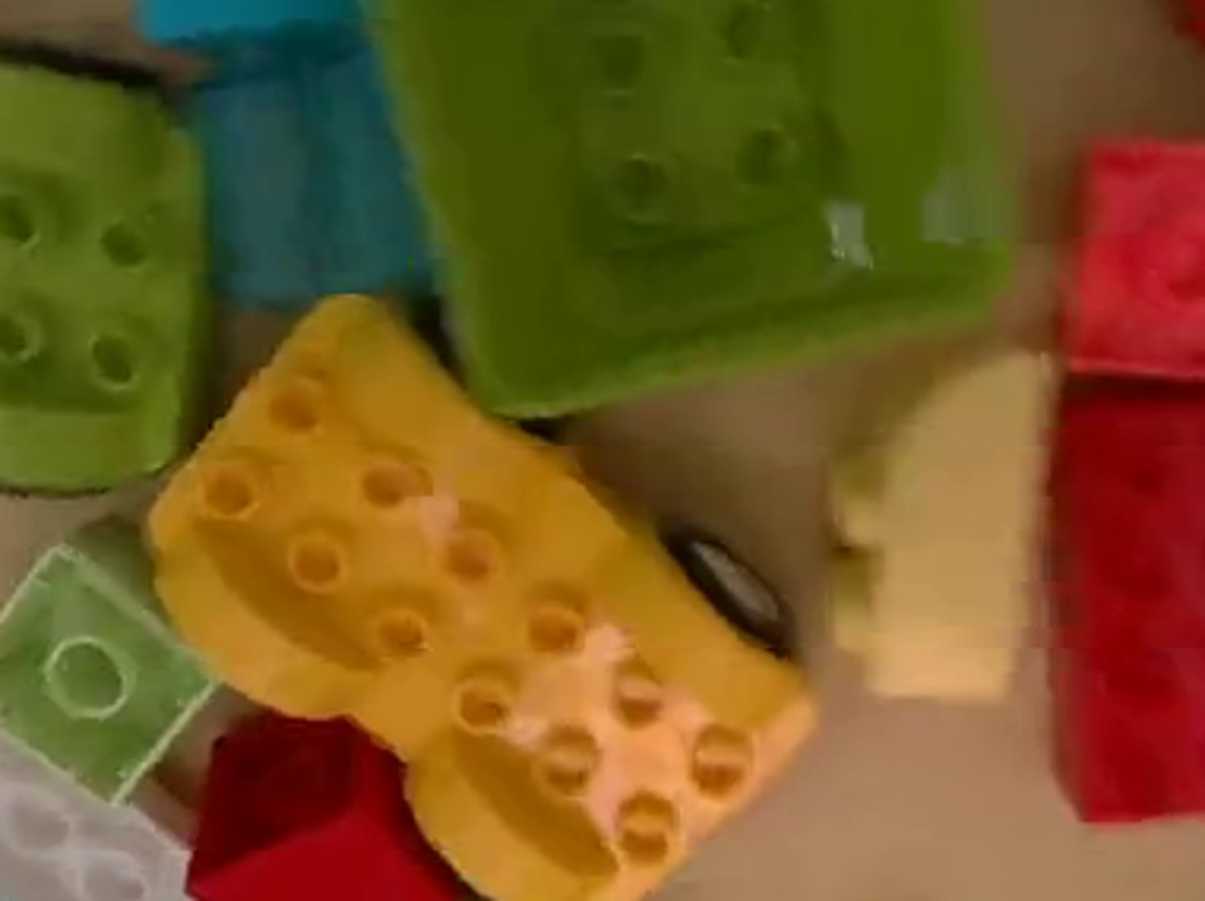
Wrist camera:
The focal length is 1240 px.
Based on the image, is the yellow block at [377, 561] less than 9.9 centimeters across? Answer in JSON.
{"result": true}
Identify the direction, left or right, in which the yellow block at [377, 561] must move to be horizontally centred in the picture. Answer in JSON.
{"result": "right"}
